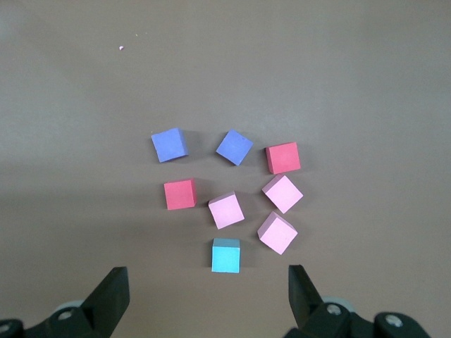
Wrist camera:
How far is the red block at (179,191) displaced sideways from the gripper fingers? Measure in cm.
left 8.9
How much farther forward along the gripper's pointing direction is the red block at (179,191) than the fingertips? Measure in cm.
42.9
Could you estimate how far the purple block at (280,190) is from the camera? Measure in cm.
59.3
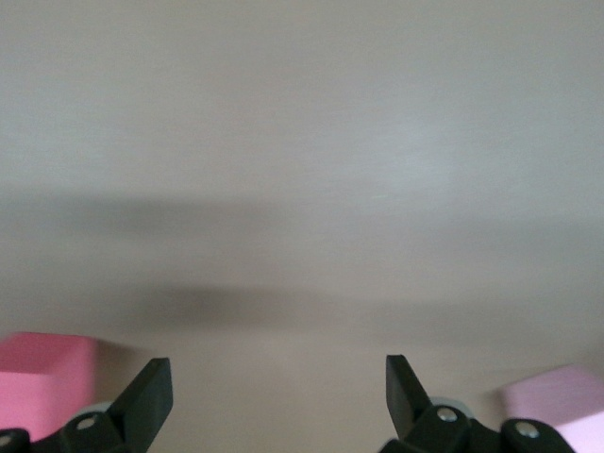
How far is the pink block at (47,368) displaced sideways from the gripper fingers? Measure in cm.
left 16.3
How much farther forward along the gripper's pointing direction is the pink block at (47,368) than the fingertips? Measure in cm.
7.9
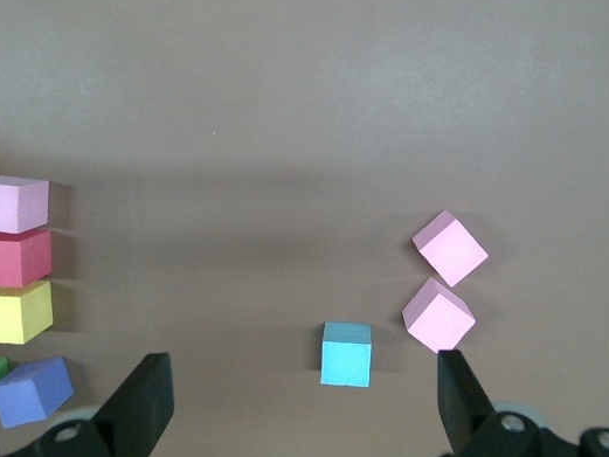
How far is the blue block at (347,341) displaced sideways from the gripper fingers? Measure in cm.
right 2.9
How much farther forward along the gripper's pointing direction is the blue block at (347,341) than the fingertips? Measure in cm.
38.6
